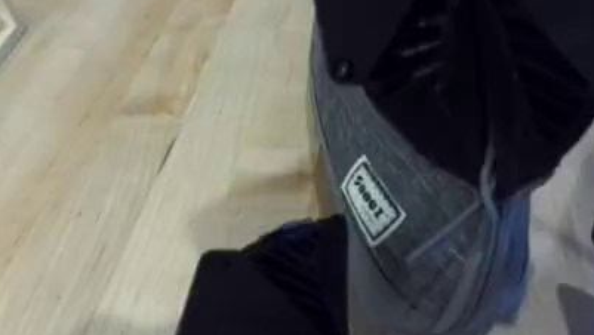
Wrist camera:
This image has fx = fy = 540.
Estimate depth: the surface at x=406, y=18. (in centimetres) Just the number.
14.2
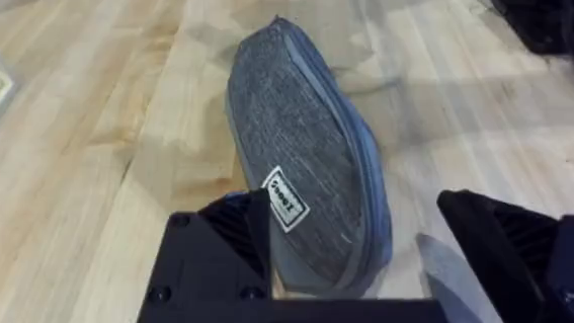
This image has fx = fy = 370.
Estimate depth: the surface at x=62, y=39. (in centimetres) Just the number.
45.1
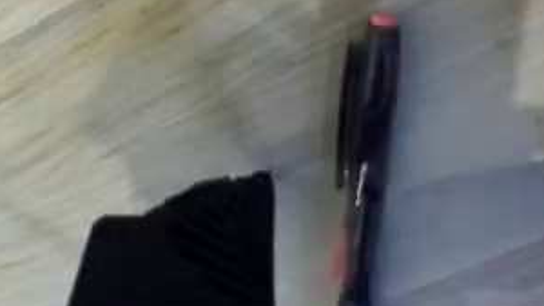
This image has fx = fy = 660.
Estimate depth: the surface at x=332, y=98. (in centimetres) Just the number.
19.7
